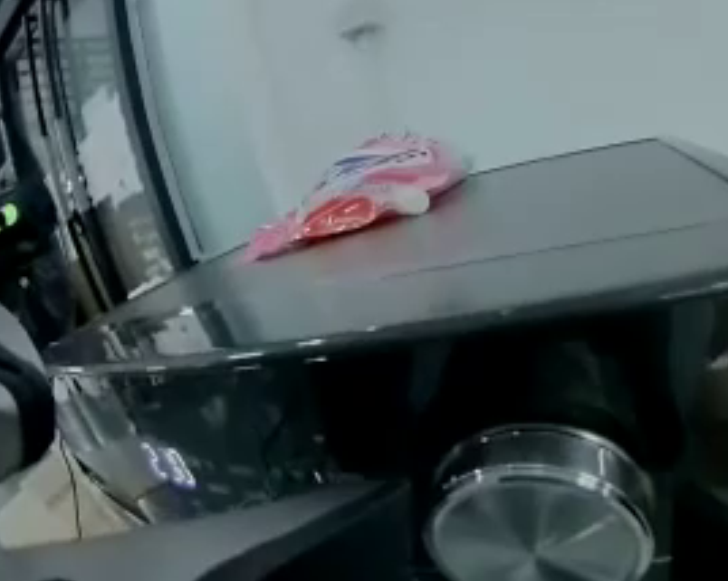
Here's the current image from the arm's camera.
Q1. What is the depth value of the surface at [232, 153] (meters)?
A1. 1.551 meters.

Q2. What is the depth value of the surface at [615, 123] (meters)?
A2. 0.639 meters.

Q3. What is the depth value of the surface at [430, 348] (meters)?
A3. 0.104 meters.

Q4. What is the depth value of the surface at [596, 427] (meters)?
A4. 0.091 meters.

